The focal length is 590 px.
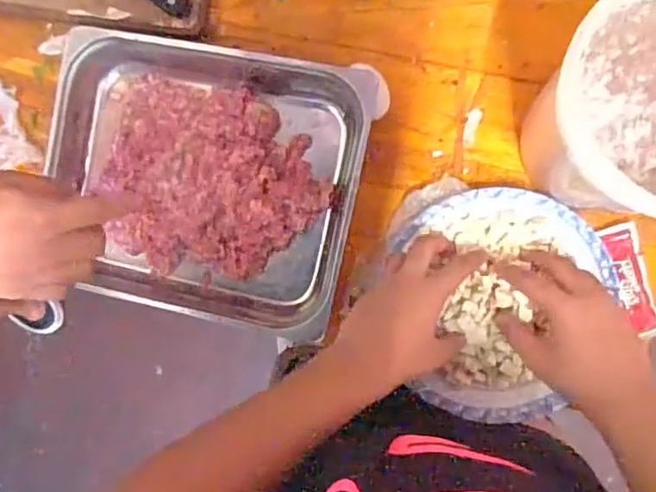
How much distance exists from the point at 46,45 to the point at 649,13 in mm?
569

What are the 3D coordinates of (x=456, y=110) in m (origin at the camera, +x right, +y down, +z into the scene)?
(0.124, -0.130, 0.598)

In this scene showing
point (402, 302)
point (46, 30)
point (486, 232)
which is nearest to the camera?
point (402, 302)

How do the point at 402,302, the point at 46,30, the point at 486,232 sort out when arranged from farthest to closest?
1. the point at 46,30
2. the point at 486,232
3. the point at 402,302

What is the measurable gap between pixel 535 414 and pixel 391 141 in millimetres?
298

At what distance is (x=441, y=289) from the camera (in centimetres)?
51.6

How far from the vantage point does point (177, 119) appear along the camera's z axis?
1.988 ft

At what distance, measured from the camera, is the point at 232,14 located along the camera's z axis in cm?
61.6

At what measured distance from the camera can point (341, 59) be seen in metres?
0.610

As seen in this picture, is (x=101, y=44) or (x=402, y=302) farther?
(x=101, y=44)

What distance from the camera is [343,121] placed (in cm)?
60.2

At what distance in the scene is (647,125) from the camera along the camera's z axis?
432 millimetres

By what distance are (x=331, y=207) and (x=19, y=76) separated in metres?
0.372

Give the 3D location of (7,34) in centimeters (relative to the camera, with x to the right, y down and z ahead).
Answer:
(-34.4, -22.3, 63.3)

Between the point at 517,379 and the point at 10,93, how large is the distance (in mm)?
609

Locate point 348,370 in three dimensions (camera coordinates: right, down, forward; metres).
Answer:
(0.015, 0.103, 0.475)

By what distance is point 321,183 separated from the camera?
601mm

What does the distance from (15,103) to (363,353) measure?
1.551ft

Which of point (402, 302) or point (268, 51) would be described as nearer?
point (402, 302)

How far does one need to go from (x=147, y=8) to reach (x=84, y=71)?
92mm

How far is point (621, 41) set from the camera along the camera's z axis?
17.00 inches

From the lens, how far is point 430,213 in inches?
22.69
